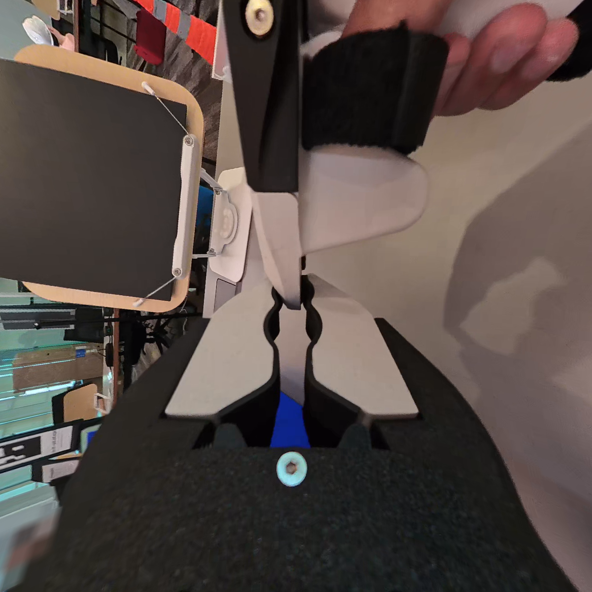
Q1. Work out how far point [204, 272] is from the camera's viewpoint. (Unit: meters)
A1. Its depth is about 2.160 m.

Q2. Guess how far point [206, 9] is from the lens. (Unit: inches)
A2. Looks like 86.8 in.

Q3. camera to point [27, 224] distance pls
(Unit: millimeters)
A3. Approximately 357 mm.

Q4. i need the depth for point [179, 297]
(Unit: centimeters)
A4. Somewhere near 41.4 cm.

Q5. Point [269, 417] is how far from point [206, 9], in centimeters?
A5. ~343.7 cm

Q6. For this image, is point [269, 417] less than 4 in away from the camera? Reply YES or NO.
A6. YES

